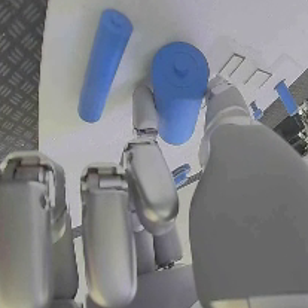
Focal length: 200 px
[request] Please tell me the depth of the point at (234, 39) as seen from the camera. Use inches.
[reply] Around 5.3 in.
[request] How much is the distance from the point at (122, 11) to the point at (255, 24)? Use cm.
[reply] Estimated: 10.5 cm.
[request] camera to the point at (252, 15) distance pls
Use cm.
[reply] That's 12.0 cm.
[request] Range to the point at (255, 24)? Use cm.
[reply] 12.9 cm from the camera.
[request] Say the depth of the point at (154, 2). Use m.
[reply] That's 0.089 m.
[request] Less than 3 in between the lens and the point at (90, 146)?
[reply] no
